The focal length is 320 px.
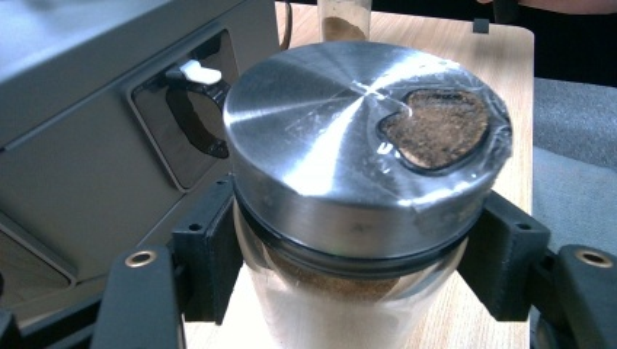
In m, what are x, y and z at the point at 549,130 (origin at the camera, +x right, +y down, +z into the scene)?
(0.958, -0.179, 1.248)

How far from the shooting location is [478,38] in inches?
17.37

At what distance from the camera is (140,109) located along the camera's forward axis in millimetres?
164

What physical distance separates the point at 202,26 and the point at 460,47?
0.37 meters

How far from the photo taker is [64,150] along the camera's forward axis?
136 millimetres

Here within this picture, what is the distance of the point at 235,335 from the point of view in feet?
0.58

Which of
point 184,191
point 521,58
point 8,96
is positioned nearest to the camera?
point 8,96

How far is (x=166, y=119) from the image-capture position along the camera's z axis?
0.18m

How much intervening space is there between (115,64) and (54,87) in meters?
0.03

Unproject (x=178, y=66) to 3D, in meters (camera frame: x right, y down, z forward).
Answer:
(-0.073, -0.061, 0.176)

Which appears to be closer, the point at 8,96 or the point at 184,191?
the point at 8,96

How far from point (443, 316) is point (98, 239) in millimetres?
192

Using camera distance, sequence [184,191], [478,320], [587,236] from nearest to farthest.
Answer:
1. [478,320]
2. [184,191]
3. [587,236]

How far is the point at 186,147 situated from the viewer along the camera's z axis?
203 millimetres

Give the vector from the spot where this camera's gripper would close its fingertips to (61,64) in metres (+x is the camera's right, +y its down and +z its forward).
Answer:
(-0.109, -0.052, 0.013)

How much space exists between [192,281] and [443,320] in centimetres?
15.7

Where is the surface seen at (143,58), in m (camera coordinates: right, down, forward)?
(-0.083, -0.059, 0.158)

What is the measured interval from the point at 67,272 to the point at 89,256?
0.037ft

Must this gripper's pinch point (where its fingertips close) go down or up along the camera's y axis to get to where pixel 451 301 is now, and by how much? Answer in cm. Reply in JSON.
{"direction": "down", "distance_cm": 6.6}

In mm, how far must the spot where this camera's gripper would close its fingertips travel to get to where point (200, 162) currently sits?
137

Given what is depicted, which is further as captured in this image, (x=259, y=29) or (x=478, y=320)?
(x=259, y=29)

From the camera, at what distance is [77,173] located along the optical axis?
0.472 ft

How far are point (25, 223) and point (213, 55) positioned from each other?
0.13 metres

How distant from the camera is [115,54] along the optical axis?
0.14m

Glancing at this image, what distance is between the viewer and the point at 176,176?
203 millimetres

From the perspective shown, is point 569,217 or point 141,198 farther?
point 569,217

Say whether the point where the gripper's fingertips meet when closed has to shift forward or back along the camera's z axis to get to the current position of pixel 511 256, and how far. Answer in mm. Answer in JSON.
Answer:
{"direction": "back", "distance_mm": 46}
